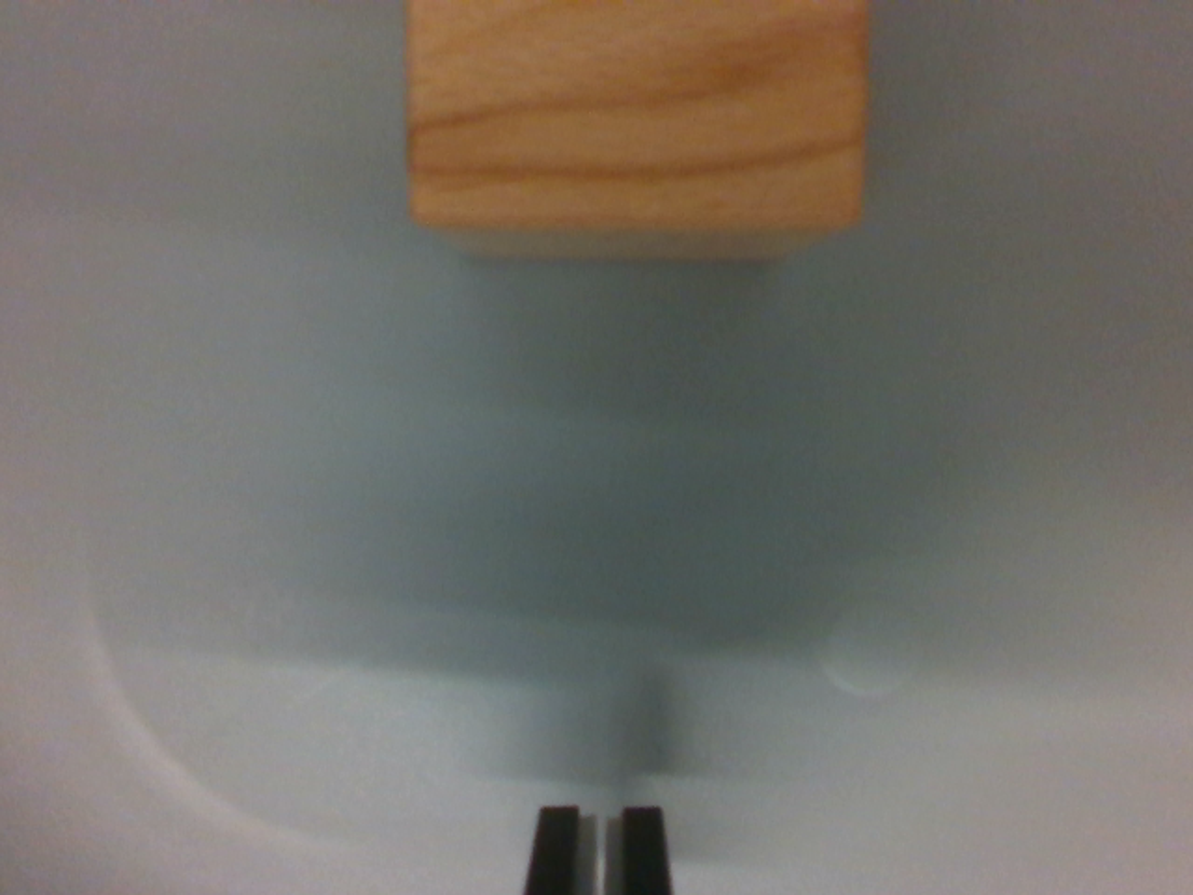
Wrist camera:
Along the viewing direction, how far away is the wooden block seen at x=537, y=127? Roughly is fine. 4 inches.
